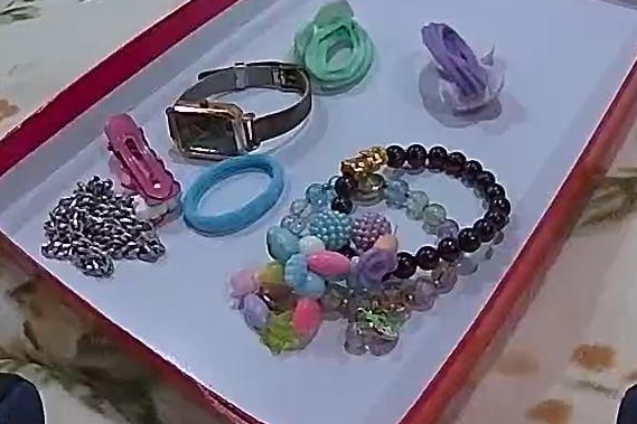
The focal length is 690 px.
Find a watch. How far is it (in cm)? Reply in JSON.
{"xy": [226, 111], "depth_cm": 26.9}
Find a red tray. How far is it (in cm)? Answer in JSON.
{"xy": [535, 17], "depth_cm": 32.6}
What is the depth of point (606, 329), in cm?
18.8
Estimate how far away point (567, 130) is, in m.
0.261
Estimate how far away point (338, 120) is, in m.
0.291
